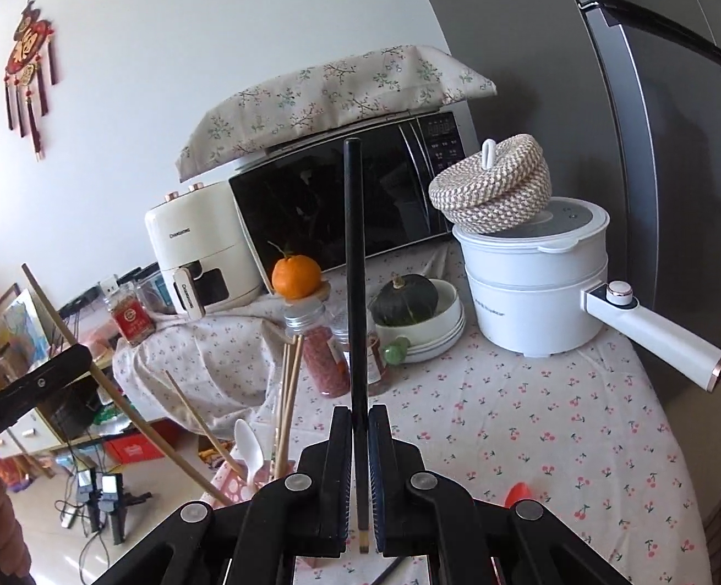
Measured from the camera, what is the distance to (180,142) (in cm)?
82.6

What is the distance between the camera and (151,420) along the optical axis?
0.767 meters

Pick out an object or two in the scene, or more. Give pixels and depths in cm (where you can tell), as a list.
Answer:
- bowl (435, 327): 47.7 cm
- white spoon (250, 449): 27.9 cm
- white electric pot (536, 295): 38.2 cm
- black chopstick (357, 284)
- cherry-print tablecloth (525, 438): 32.4 cm

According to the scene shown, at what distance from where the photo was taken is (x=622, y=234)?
0.442 meters

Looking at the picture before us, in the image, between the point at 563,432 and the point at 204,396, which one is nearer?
the point at 563,432

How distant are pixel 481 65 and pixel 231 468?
3.036ft

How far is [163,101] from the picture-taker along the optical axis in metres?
0.771

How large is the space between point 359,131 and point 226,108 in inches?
9.68

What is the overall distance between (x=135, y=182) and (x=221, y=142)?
22.02 inches

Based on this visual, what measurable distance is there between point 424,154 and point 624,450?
1.859ft

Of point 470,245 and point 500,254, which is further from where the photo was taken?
point 470,245

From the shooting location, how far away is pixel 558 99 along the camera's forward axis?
1.542 ft

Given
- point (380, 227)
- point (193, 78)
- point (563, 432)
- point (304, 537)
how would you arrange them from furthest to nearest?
point (193, 78) → point (380, 227) → point (563, 432) → point (304, 537)

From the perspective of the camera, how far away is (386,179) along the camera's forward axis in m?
0.616

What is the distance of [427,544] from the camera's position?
0.059 m

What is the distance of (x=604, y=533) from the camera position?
183 mm

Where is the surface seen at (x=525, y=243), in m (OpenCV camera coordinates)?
(0.189, -0.061, 0.358)

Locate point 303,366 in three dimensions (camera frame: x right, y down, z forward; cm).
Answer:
(-10.4, 13.4, 60.3)
